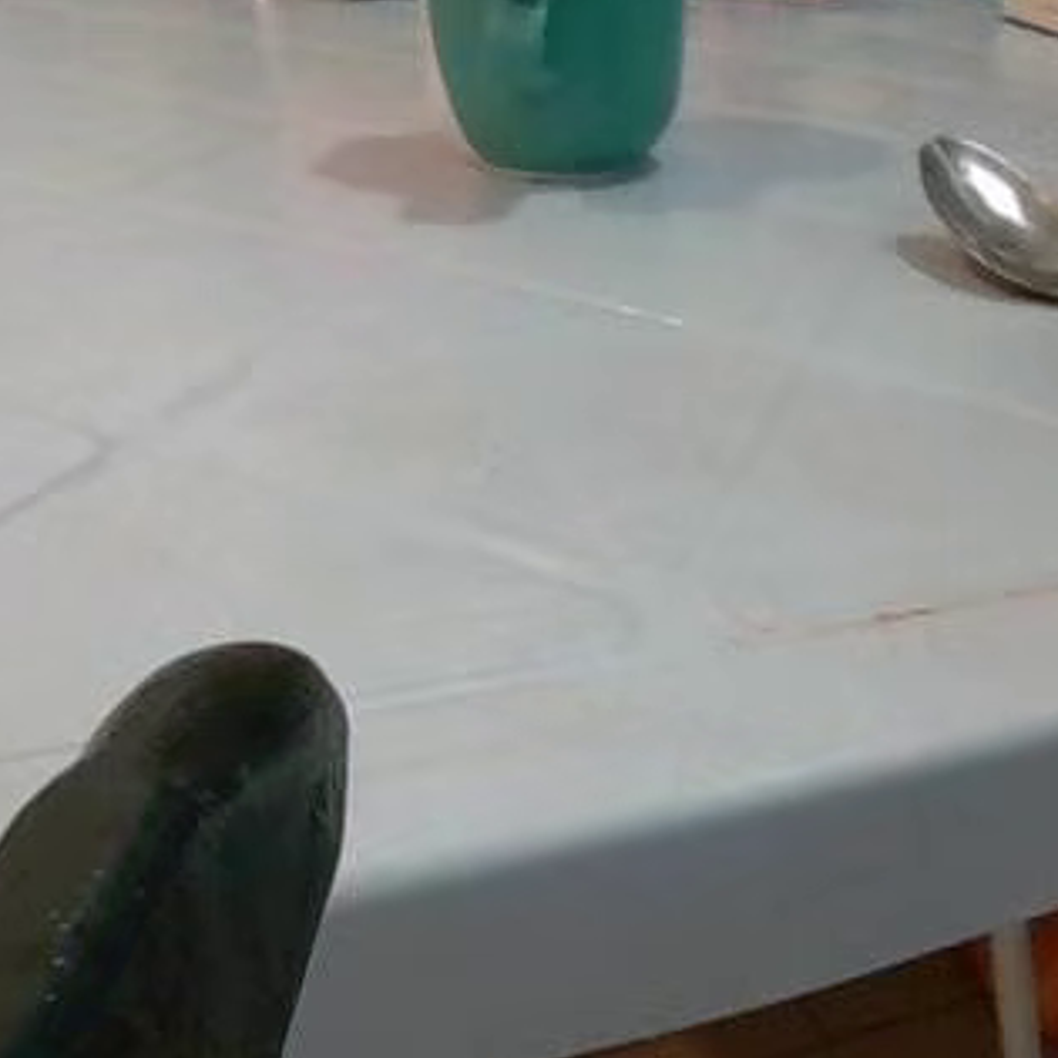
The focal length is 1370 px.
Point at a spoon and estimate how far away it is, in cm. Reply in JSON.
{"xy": [1009, 213], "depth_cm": 35.1}
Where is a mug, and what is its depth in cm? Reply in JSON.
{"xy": [559, 1], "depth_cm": 35.9}
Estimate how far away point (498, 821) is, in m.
0.17
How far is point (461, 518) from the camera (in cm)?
23.0
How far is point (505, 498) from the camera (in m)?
0.24
